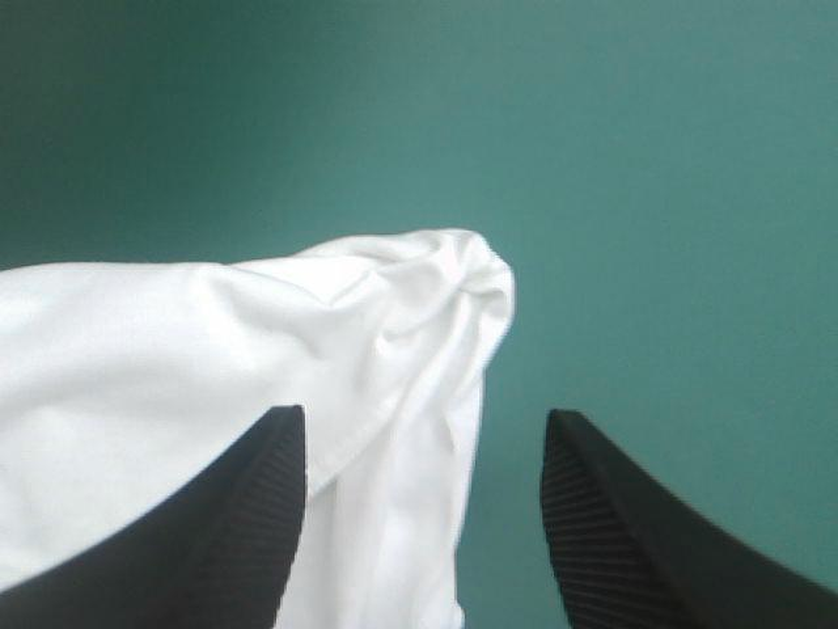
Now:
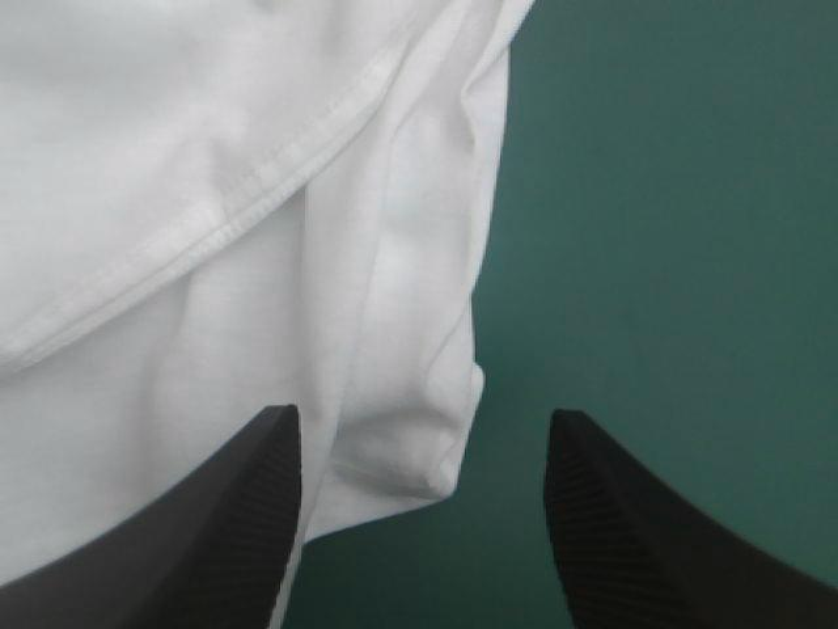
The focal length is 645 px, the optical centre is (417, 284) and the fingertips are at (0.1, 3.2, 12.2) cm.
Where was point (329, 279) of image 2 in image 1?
[351, 549]
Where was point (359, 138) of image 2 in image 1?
[374, 448]
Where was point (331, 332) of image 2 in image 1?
[351, 591]
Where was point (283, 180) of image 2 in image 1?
[322, 477]
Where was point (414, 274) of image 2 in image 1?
[412, 541]
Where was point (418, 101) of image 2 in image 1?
[415, 419]
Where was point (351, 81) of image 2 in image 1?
[369, 413]
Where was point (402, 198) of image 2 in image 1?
[404, 486]
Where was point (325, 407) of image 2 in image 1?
out of view
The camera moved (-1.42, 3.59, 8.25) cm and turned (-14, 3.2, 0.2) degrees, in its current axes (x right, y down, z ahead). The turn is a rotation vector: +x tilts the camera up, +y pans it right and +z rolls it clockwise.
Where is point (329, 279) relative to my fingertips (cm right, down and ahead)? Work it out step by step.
Same point in image 1: (351, 549)
Lens distortion: small
Corrected for the turn = (351, 549) rotated by (14, -3.2, -0.2) degrees = (320, 380)
Parallax in y = 380 - 279 = 101 px
Pixels from centre = 380 - 284 = 96 px
Depth = (focal length * move down - pixels from centre * move ahead) / parallax = (645 * 3.59 - 96 * 8.25) / 101 = (2315.55 - 792) / 101 = 1523.55 / 101 = 15.1 cm
Right of the camera = (x - centre x) * depth / focal length = (329 - 417) * 15.1 / 645 = -2.1 cm
Down from the camera = (y - centre y) * depth / focal length = (279 - 284) * 15.1 / 645 = -0.1 cm
Offset = (right, down, depth) - fingertips = (-2.1, -0.1, 15.1) - (0.1, 3.2, 12.2) = (-2.2, -3.3, 2.9) cm
Between the fingers? no
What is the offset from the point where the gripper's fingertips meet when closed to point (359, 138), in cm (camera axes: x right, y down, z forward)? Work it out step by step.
Same point in image 1: (374, 448)
Lens distortion: small
Corrected for the turn = (374, 448) rotated by (14, -3.2, -0.2) degrees = (340, 288)
Parallax in y = 288 - 138 = 150 px
Pixels from centre = 288 - 284 = 4 px
Depth = (focal length * move down - pixels from centre * move ahead) / parallax = (645 * 3.59 - 4 * 8.25) / 150 = (2315.55 - 33) / 150 = 2282.55 / 150 = 15.2 cm
Right of the camera = (x - centre x) * depth / focal length = (359 - 417) * 15.2 / 645 = -1.4 cm
Down from the camera = (y - centre y) * depth / focal length = (138 - 284) * 15.2 / 645 = -3.4 cm
Offset = (right, down, depth) - fingertips = (-1.4, -3.4, 15.2) - (0.1, 3.2, 12.2) = (-1.5, -6.6, 3.0) cm
Between the fingers? no
